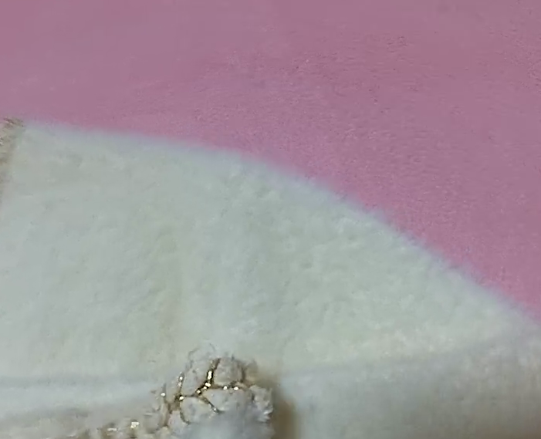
closer one (point (62, 248), point (492, 395)): point (492, 395)
point (153, 359) depth (from camera): 0.15 m
point (507, 9) range from camera: 0.22 m
range offset point (284, 258) behind point (454, 418): 0.04 m
